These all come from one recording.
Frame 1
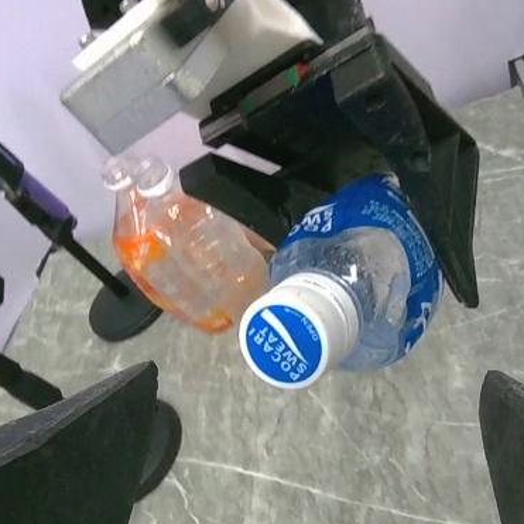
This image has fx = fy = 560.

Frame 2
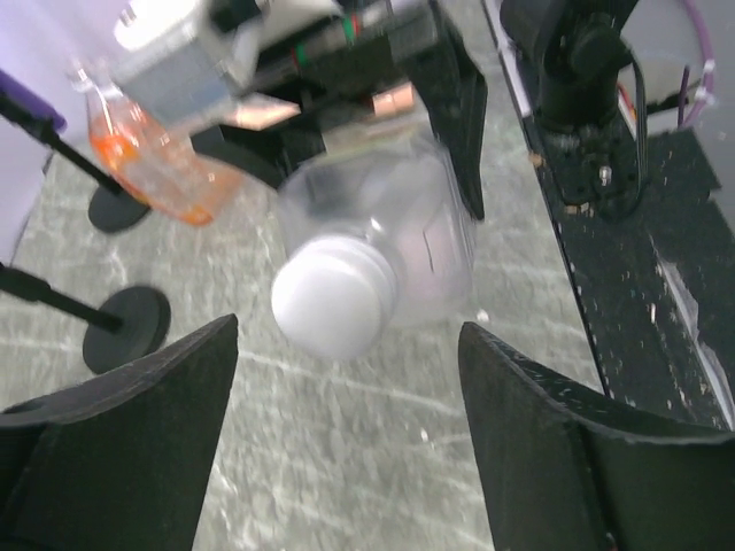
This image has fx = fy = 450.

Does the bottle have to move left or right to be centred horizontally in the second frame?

Right

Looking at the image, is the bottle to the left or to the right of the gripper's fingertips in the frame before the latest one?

Right

